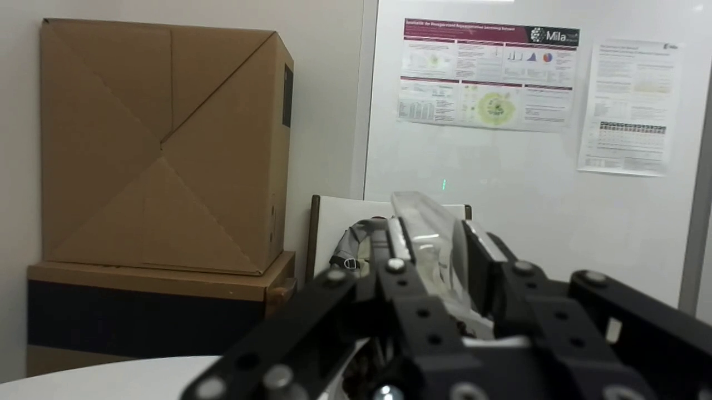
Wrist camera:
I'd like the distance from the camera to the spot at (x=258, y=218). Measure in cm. Maybe 107.1 cm.
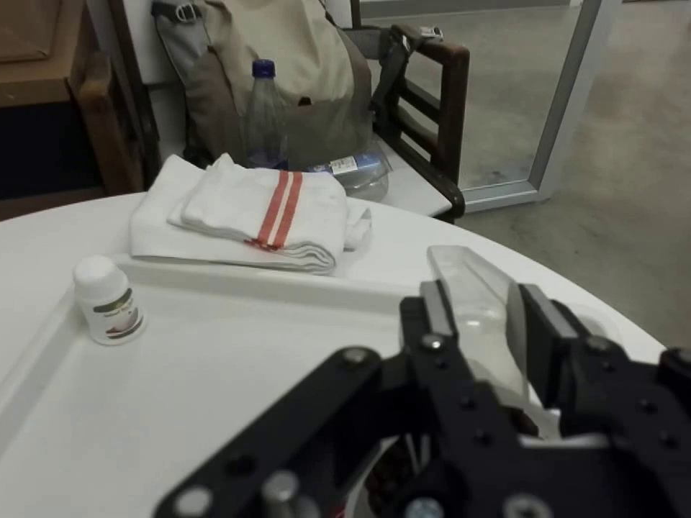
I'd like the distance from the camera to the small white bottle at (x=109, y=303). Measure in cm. Maybe 42.6 cm.
